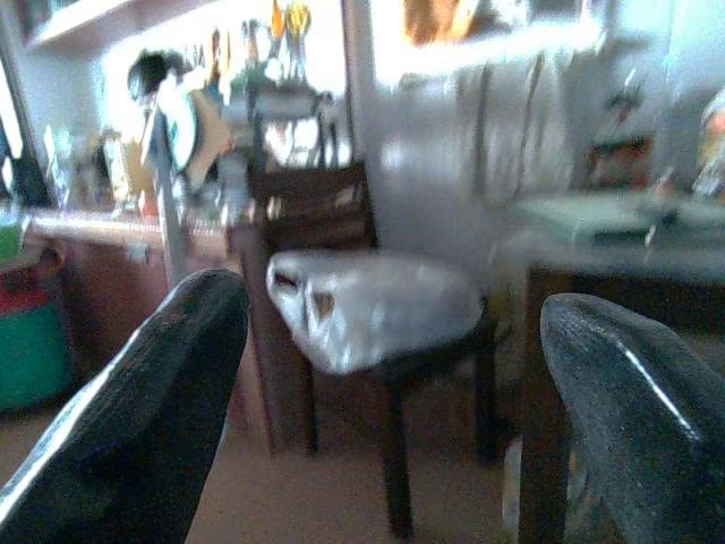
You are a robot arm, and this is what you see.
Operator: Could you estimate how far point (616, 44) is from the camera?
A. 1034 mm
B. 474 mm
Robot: A
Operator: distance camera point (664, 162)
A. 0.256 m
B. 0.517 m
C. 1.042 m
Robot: C
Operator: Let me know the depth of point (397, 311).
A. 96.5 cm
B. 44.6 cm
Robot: A
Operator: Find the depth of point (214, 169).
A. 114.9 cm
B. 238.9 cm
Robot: A
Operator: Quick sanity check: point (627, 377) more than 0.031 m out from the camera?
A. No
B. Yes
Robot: B
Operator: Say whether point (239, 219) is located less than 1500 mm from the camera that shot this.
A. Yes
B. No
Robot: A
